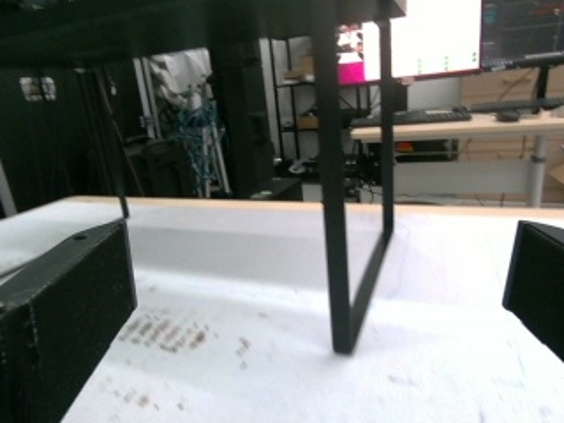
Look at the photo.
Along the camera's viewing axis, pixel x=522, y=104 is 1.39 meters out.
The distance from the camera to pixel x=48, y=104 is 1.89 meters.
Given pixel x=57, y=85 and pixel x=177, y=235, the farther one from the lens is pixel x=57, y=85.
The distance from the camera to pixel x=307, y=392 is 0.20 meters.
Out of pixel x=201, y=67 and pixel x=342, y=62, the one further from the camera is pixel x=201, y=67.
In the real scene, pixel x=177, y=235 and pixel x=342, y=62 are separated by 1.35 meters, point to point.
